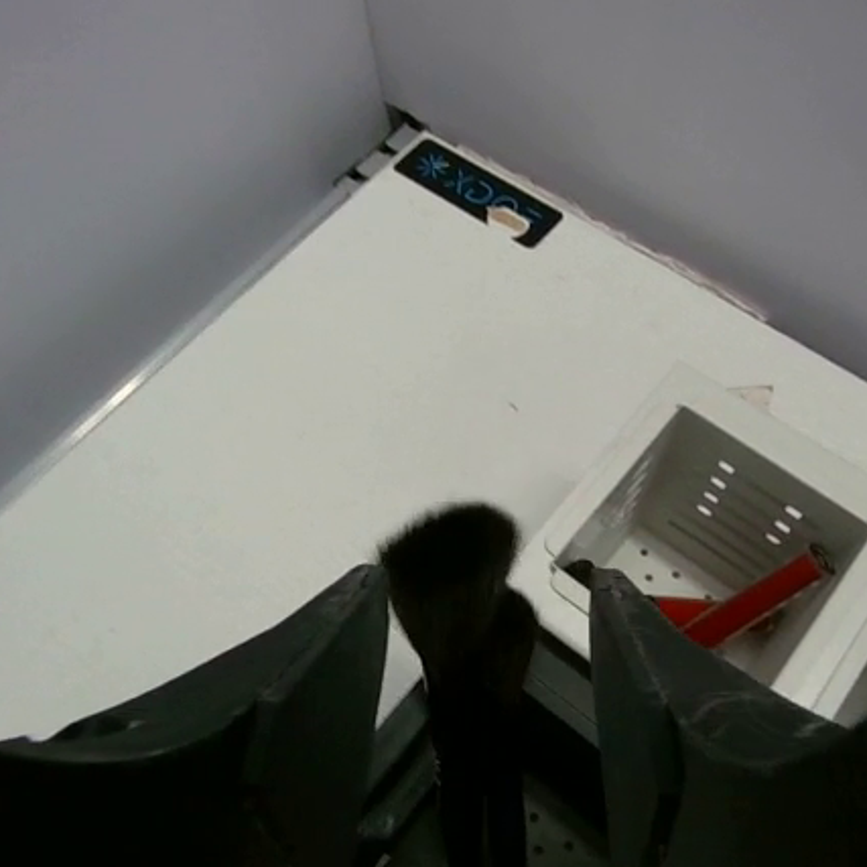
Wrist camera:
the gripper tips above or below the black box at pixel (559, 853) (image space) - above
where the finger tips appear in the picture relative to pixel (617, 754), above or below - above
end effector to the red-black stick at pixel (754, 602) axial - 0.071 m
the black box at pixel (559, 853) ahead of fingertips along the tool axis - 0.009 m
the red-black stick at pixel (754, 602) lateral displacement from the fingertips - right: 0.091 m
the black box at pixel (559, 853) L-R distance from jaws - right: 0.023 m
